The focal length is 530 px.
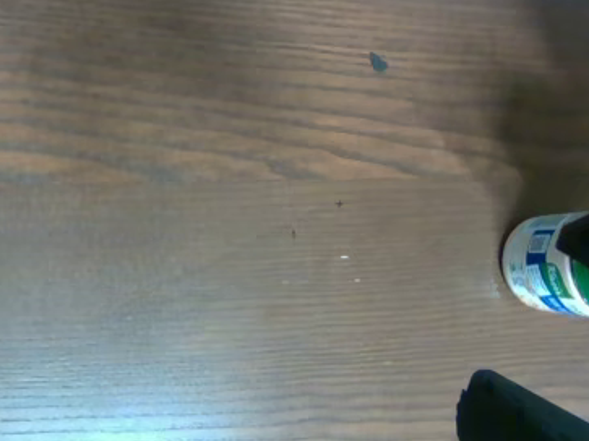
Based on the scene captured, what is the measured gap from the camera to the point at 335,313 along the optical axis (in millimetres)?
353

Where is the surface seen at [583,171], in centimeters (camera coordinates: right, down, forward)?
(21.3, -3.7, 43.2)

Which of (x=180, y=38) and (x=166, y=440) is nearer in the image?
(x=166, y=440)

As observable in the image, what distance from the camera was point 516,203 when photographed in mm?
409

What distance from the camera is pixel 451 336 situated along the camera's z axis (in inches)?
15.06

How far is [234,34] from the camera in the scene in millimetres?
344

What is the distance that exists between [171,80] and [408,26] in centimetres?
17.7

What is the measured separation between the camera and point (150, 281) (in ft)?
1.02

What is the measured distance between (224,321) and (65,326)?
0.10 meters

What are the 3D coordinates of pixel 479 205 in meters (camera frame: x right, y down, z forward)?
(0.128, -0.011, 0.398)

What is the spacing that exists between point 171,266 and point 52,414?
0.360ft

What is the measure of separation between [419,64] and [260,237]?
0.17m

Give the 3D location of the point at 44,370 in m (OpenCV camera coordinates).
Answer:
(-0.145, 0.088, 0.287)

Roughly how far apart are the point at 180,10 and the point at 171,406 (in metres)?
0.25

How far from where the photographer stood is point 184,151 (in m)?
0.33

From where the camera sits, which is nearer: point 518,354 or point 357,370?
point 357,370

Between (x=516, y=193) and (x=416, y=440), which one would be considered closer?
(x=416, y=440)

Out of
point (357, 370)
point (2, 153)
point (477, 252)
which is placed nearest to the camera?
point (2, 153)

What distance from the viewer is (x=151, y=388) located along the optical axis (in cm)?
30.9

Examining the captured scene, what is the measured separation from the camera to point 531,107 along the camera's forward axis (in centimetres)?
42.1

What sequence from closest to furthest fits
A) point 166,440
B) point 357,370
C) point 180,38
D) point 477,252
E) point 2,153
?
point 2,153, point 166,440, point 180,38, point 357,370, point 477,252

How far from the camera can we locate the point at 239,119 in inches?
13.39

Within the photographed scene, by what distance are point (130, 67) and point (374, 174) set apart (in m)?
0.18
